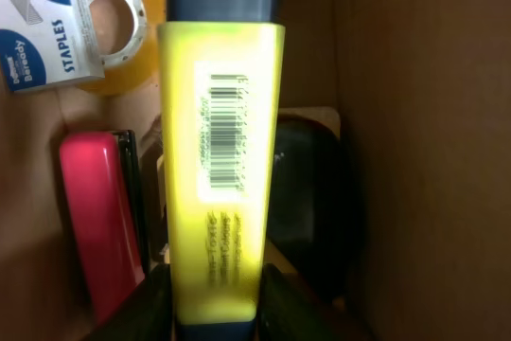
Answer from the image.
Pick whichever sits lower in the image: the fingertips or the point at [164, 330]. the point at [164, 330]
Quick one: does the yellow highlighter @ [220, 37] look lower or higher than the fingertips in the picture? higher
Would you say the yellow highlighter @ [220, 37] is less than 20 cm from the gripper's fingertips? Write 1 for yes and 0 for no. 1
